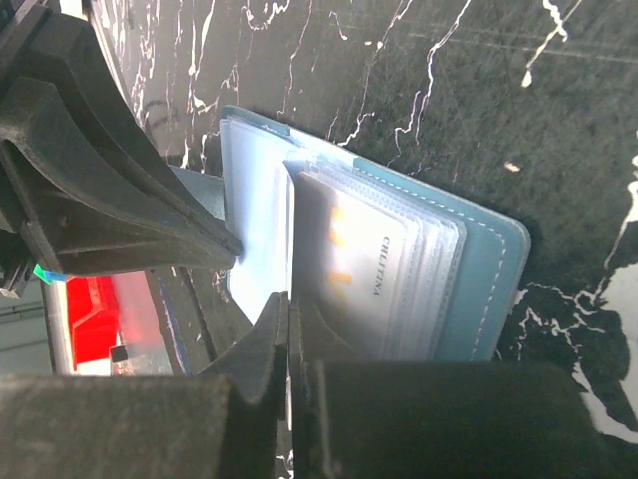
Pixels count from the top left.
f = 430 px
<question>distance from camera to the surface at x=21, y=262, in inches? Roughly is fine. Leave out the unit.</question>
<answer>7</answer>
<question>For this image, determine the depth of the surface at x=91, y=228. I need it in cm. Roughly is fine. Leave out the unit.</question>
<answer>18</answer>
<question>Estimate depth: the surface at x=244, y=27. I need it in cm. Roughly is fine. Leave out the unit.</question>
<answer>19</answer>
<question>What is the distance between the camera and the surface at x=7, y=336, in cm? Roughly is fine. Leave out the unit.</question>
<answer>216</answer>
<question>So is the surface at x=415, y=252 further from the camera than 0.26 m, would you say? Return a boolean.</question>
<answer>false</answer>
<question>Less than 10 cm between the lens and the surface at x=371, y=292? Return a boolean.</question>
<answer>false</answer>
